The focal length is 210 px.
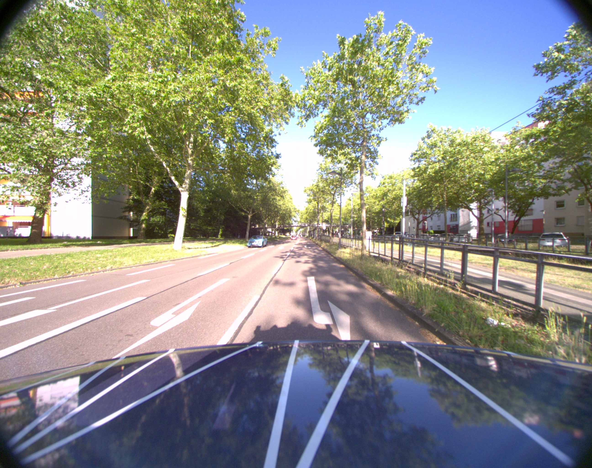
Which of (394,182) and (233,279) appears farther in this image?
(394,182)

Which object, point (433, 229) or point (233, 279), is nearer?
point (233, 279)

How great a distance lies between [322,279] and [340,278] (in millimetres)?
621

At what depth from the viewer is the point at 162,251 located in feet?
49.0

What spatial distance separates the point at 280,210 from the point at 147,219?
81.8ft

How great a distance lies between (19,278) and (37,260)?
3.17m

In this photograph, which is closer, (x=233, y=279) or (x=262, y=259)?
(x=233, y=279)

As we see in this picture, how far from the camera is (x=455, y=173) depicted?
20.2 metres

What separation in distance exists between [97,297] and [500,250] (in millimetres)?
22066

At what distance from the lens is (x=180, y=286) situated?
707 cm

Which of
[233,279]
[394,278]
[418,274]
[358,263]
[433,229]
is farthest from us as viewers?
[433,229]

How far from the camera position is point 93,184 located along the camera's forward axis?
23.7m

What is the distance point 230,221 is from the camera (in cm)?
5092

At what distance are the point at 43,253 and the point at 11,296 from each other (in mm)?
8452

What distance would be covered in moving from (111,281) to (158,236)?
2560cm

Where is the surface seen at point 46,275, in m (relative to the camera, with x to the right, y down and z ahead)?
(-9.43, 1.49, 7.83)

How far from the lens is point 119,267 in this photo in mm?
10157

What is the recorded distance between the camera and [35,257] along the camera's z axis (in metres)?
9.98

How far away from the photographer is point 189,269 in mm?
10587

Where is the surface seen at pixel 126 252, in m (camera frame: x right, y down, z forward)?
(-10.87, 1.04, 13.22)

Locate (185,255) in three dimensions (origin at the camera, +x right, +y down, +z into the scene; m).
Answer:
(-7.94, 1.37, 14.80)

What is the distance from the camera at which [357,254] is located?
12245mm

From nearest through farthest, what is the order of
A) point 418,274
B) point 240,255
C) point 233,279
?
point 418,274 < point 233,279 < point 240,255
